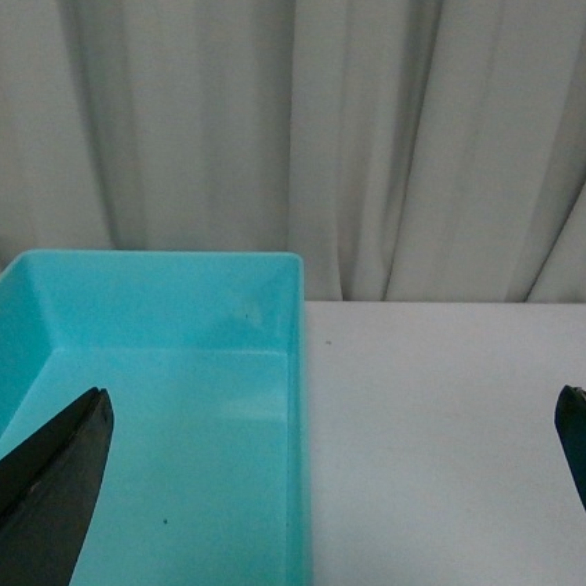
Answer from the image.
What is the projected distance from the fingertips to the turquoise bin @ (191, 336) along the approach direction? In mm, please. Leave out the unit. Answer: 326
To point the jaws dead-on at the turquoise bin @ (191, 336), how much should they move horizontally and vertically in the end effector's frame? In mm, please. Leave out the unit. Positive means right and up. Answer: (-84, -226)
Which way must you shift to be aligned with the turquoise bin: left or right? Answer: left
